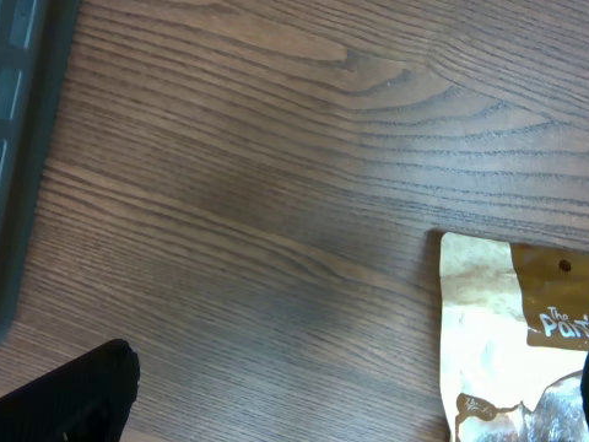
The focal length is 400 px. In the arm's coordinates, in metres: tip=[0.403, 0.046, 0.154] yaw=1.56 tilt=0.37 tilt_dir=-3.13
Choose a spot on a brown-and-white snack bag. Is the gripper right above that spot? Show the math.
Brown-and-white snack bag: at (536, 300)
Going straight down, the gripper lands at: (350, 252)
Error right in the picture ≈ 0.113 m
Error up in the picture ≈ -0.026 m
Picture right, in the arm's axes = (cos(yaw), sin(yaw)) = (cos(1.56), sin(1.56)) = (0.011, 1.000)
Picture up, in the arm's axes = (-sin(yaw), cos(yaw)) = (-1.000, 0.011)
Move = error right × picture right + error up × picture up = 0.113 × (0.011, 1.000) + (-0.026) × (-1.000, 0.011) = (0.027, 0.113) m
Goal = tip + move = (0.403, 0.046) + (0.027, 0.113) = (0.430, 0.159) m
Distance to move = √(0.027² + 0.113²) = 0.116 m
Lined up (within 0.02 m)? 0.116 ≥ 0.02, so no
